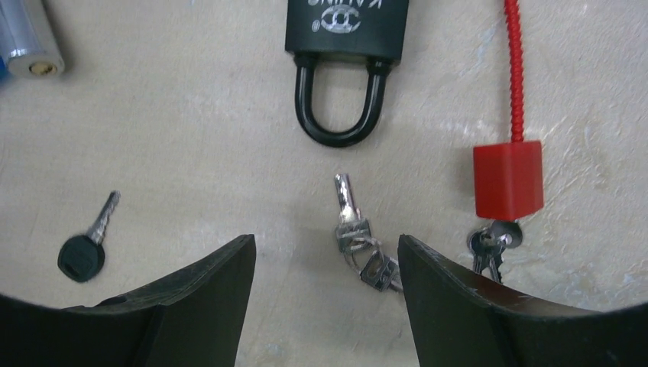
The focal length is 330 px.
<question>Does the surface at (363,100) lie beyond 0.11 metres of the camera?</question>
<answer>Yes</answer>
